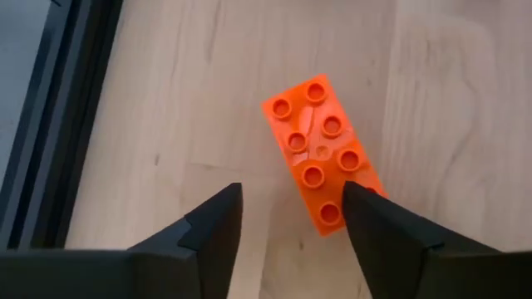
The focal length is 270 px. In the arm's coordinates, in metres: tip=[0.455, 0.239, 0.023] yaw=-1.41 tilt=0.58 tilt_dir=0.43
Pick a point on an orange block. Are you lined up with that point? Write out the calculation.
Orange block: at (326, 155)
Going straight down, the gripper lands at: (296, 200)
Gap right in the picture ≈ 0.014 m
Gap up in the picture ≈ 0.017 m
Picture right, in the arm's axes = (cos(yaw), sin(yaw)) = (cos(-1.41), sin(-1.41)) = (0.160, -0.987)
Picture up, in the arm's axes = (-sin(yaw), cos(yaw)) = (0.987, 0.160)
Move = gap right × picture right + gap up × picture up = 0.014 × (0.160, -0.987) + 0.017 × (0.987, 0.160) = (0.019, -0.011) m
Goal = tip + move = (0.455, 0.239) + (0.019, -0.011) = (0.474, 0.228) m
Length of the move = √(0.019² + (-0.011)²) = 0.022 m
Lined up (within 0.02 m)? 0.022 ≥ 0.02, so no
